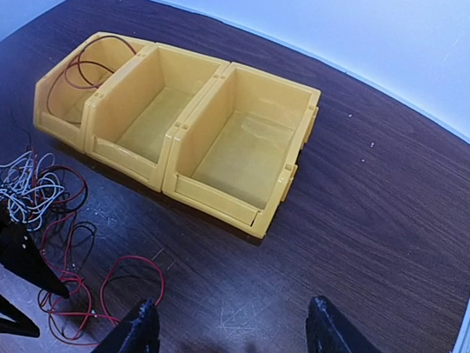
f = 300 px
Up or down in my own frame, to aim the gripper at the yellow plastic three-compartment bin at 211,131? Down
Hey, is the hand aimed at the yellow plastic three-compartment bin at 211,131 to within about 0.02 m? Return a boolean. False
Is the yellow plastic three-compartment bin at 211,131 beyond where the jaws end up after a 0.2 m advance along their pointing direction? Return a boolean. True
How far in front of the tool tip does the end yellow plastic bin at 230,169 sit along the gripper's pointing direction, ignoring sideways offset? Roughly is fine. 0.26 m
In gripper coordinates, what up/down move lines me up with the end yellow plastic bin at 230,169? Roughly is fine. Down: 0.07 m
